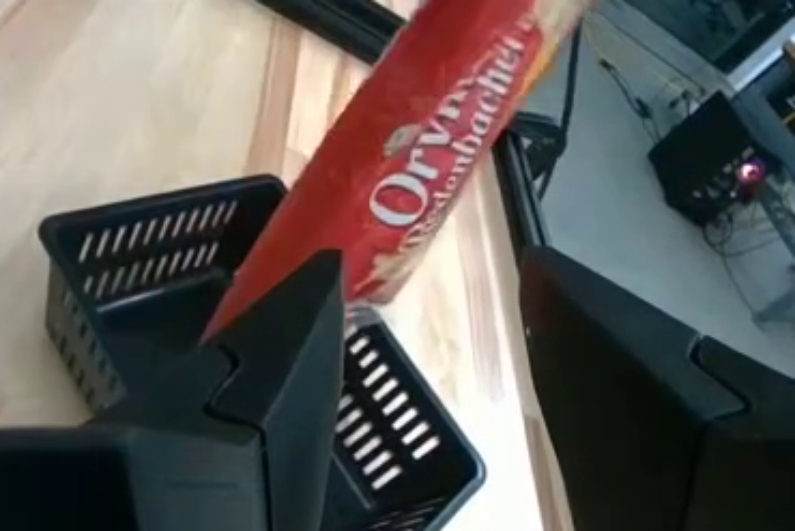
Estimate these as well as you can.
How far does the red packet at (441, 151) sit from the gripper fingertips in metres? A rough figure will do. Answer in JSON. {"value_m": 0.04}
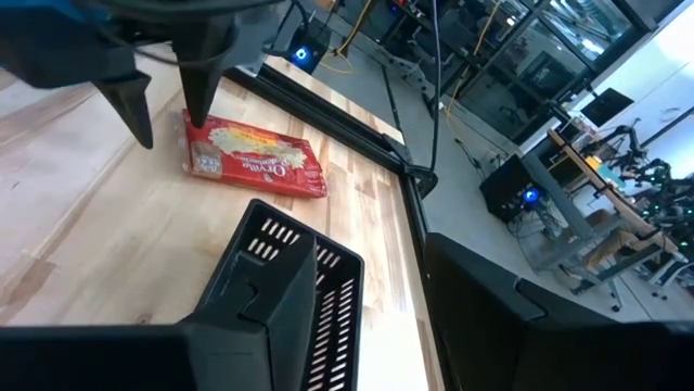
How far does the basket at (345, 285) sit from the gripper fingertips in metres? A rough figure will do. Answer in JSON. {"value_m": 0.21}
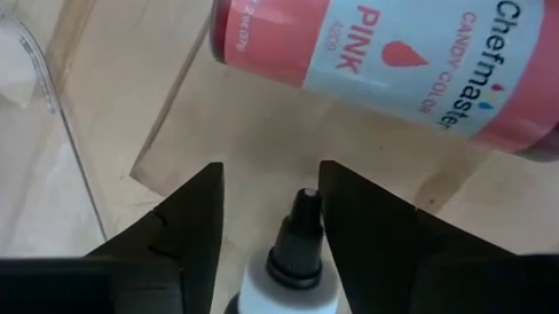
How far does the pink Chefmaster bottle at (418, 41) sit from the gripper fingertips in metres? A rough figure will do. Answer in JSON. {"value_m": 0.06}
